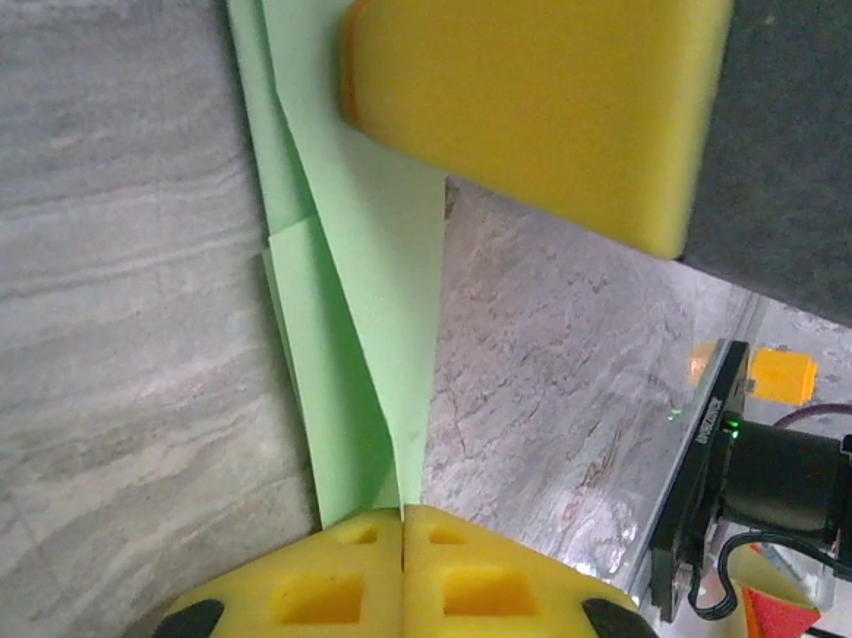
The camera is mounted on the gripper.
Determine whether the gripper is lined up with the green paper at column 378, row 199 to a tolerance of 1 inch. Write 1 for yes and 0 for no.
0
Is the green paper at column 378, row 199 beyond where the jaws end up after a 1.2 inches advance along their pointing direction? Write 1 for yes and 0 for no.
0
